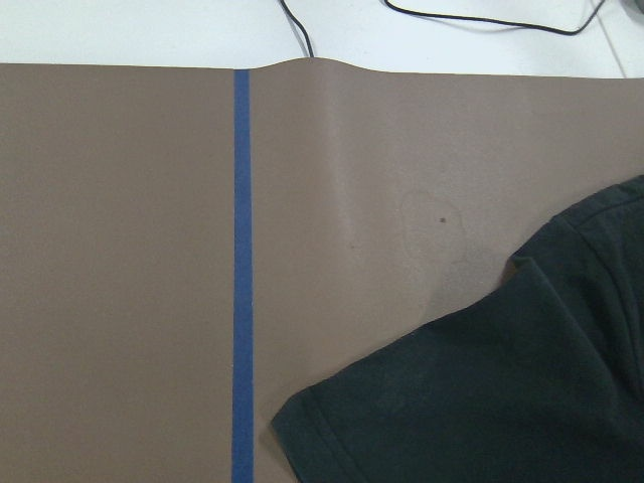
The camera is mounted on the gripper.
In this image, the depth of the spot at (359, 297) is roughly 0.26 m.
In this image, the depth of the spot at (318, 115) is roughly 0.31 m.
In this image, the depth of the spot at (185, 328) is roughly 0.24 m.
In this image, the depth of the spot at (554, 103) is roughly 0.33 m.
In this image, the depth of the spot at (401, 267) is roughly 0.27 m.
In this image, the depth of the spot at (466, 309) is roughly 0.26 m.
